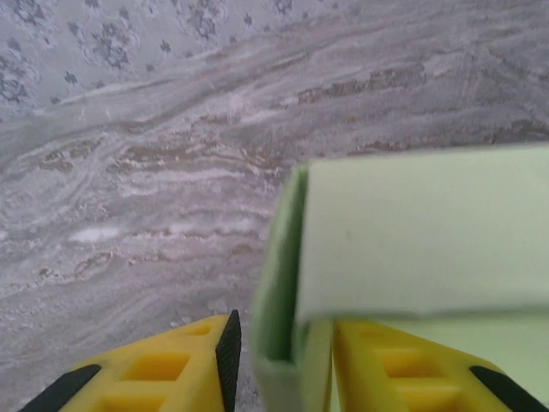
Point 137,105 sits 34.0cm from the camera.
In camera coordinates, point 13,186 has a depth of 26.4cm.
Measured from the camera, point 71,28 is 35.9cm away.
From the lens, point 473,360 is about 6.4cm away.
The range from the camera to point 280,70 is 34.8cm.
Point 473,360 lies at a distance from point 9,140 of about 41.0cm.
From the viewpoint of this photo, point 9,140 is 32.6cm away.
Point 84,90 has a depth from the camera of 39.1cm.
